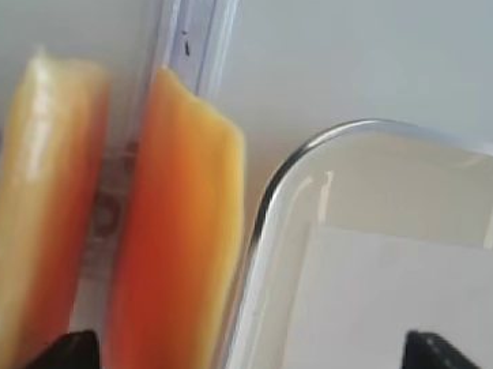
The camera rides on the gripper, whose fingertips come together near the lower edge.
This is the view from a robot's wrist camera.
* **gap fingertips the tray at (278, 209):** 3 inches.
